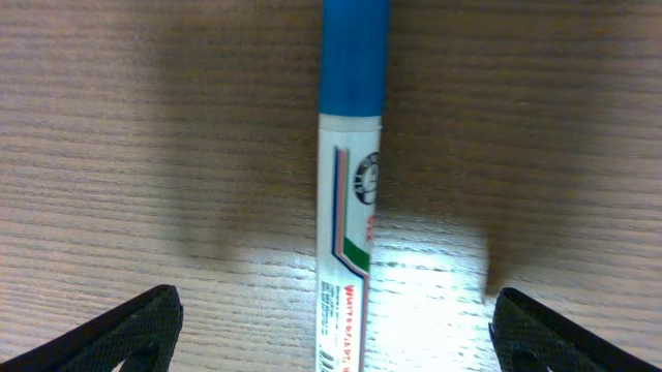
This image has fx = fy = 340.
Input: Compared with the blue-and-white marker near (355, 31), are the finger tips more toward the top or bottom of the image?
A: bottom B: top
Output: A: bottom
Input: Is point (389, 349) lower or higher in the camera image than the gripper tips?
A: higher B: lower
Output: B: lower
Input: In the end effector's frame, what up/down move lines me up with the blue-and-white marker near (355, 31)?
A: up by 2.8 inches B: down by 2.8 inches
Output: A: up by 2.8 inches
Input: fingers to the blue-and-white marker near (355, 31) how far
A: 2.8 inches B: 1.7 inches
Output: A: 2.8 inches
